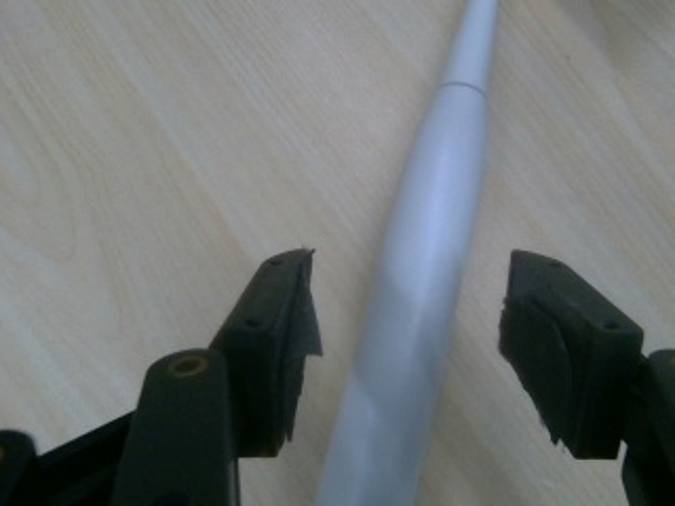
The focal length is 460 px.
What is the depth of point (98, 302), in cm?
14.3
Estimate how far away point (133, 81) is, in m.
0.155
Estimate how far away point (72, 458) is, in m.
0.060
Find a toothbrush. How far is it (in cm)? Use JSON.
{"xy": [378, 443], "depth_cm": 12.2}
